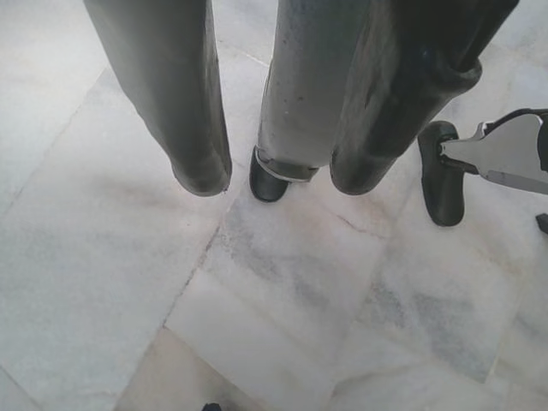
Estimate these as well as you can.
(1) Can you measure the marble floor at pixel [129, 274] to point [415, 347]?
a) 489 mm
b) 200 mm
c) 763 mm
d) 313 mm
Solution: a
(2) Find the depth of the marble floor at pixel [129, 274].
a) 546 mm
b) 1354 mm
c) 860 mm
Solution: a
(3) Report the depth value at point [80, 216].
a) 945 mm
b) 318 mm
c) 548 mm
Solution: c
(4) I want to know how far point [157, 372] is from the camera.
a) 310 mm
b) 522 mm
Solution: b
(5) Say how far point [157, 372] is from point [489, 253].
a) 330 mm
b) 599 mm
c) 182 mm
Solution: b
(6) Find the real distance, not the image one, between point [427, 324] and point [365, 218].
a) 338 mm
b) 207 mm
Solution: b
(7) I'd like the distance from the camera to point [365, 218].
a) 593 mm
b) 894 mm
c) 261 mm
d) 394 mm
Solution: a
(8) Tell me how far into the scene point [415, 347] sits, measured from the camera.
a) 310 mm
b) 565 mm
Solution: b
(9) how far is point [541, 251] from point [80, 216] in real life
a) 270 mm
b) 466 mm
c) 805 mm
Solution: c
